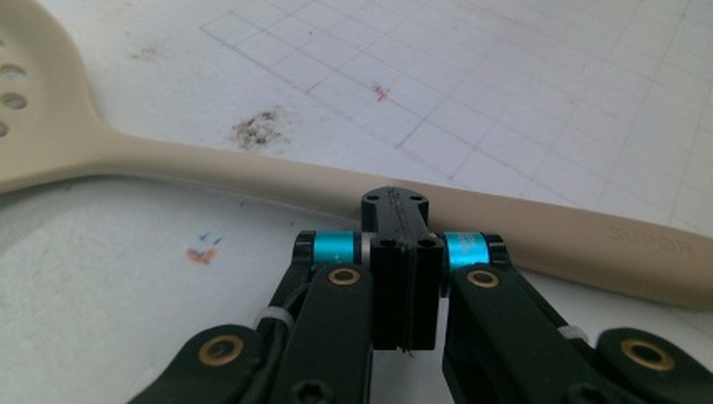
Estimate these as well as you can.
Input: Let me check the distance from the spot at x=438, y=371 to the spot at x=163, y=248. Measure in inches.
Output: approximately 3.5 inches
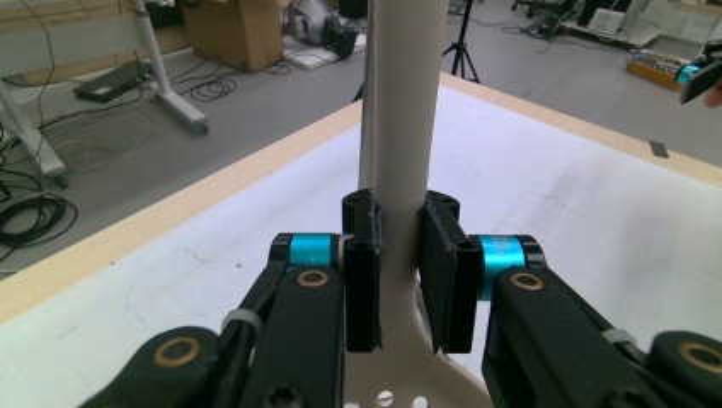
Input: Let me check the distance from the spot at x=38, y=26 to the spot at x=699, y=138. Measure in inches.
Output: approximately 122.1 inches
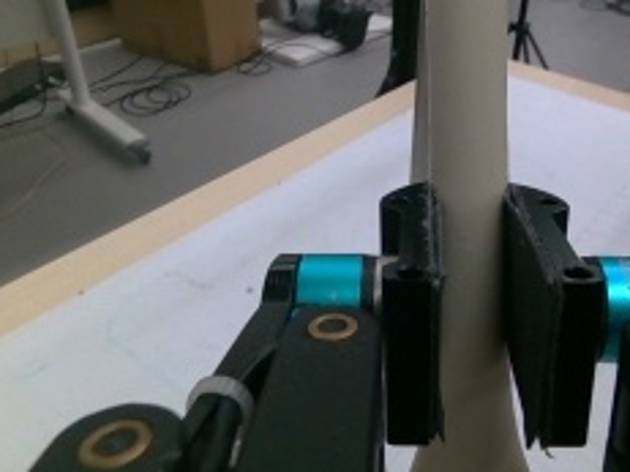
Input: Let me check the distance from the spot at x=88, y=45 to the spot at x=192, y=4. Measure in inches.
Output: approximately 24.7 inches
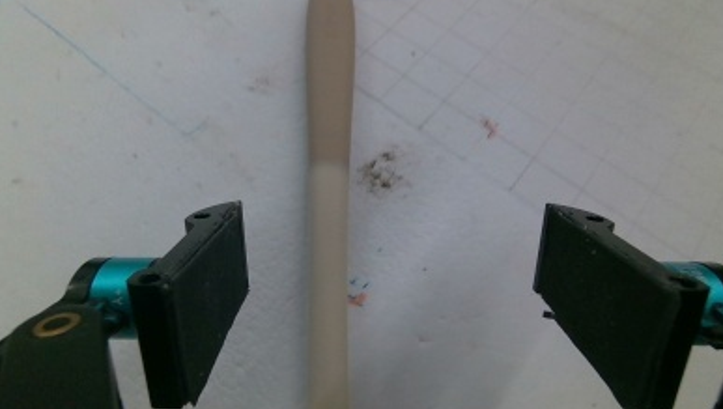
Input: Let me check the distance from the spot at x=542, y=142 to the spot at x=722, y=374. Measure in inches.
Output: approximately 4.2 inches
